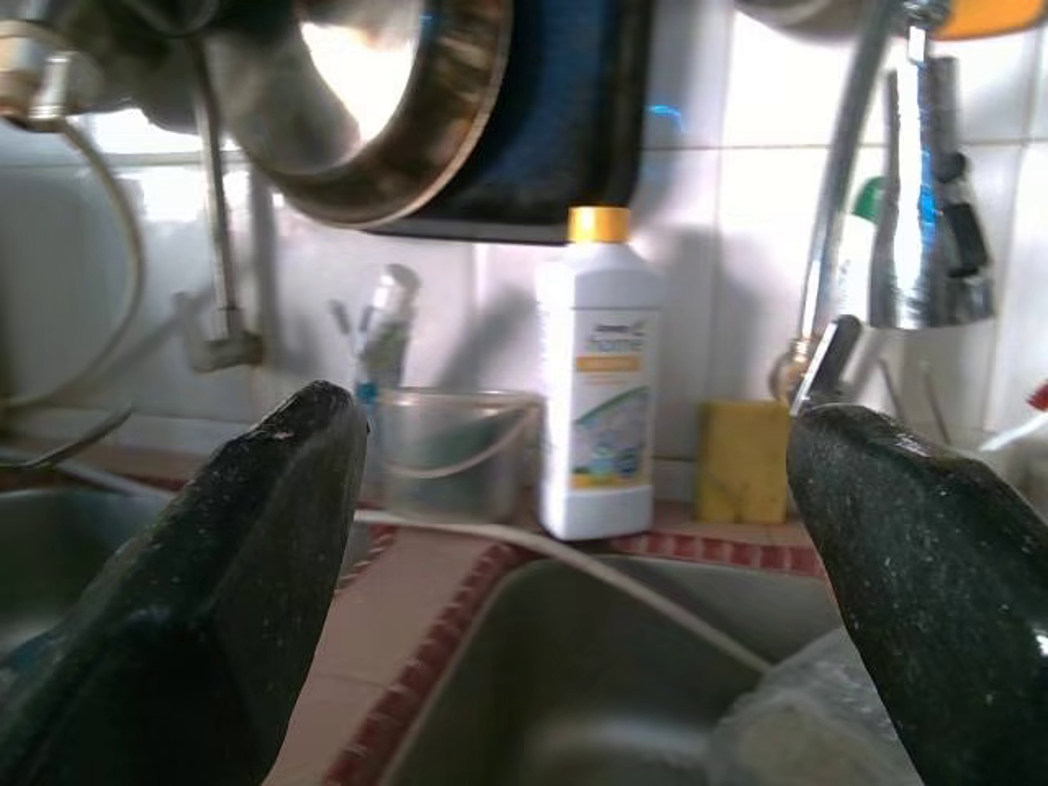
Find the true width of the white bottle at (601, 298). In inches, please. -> 3
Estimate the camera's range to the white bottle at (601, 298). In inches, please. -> 17
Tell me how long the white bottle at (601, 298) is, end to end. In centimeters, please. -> 22
